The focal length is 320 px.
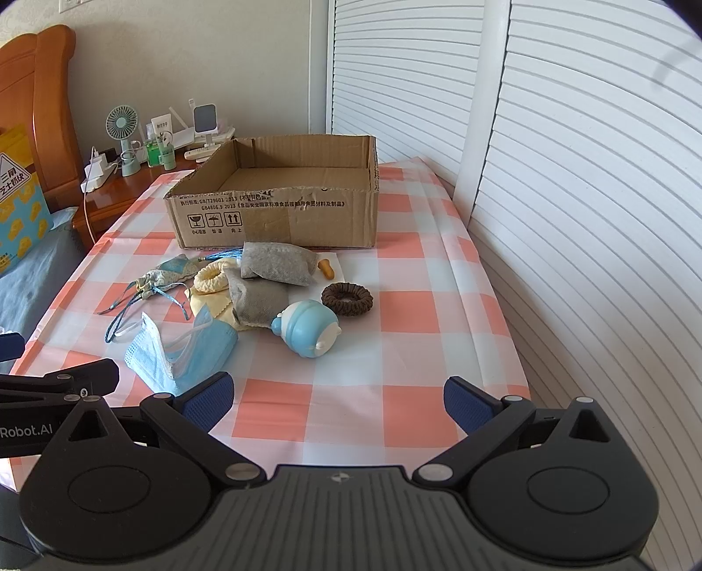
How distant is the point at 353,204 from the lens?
0.338 m

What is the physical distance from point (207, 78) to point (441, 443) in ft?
3.738

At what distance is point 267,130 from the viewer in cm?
103.0

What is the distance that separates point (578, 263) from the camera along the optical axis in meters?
0.313

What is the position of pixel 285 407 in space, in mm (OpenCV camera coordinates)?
(-42, 81, 242)

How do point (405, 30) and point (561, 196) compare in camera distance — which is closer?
point (561, 196)

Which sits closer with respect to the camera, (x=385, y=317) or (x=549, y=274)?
(x=385, y=317)

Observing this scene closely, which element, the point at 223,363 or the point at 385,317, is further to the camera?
the point at 385,317

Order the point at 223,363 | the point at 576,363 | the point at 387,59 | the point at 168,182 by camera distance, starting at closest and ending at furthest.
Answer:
the point at 223,363 < the point at 576,363 < the point at 168,182 < the point at 387,59

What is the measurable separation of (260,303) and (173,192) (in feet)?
0.658

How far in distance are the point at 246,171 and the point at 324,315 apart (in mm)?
399

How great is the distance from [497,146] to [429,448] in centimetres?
39.9

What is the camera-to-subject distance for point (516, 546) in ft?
0.112

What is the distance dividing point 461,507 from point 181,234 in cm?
40.9

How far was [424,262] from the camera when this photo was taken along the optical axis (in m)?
0.367

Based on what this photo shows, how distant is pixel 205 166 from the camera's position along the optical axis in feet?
1.400

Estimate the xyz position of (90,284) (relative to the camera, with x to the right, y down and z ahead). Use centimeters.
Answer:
(-33.2, -2.3, 34.3)

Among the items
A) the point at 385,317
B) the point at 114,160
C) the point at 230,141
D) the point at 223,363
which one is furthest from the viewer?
the point at 114,160

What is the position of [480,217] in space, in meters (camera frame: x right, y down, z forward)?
(0.219, -0.132, 0.467)

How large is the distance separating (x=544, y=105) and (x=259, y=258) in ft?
1.257

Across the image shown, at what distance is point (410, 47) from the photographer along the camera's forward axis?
51.7 cm

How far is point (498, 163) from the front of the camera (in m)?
0.395

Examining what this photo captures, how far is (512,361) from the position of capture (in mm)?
269
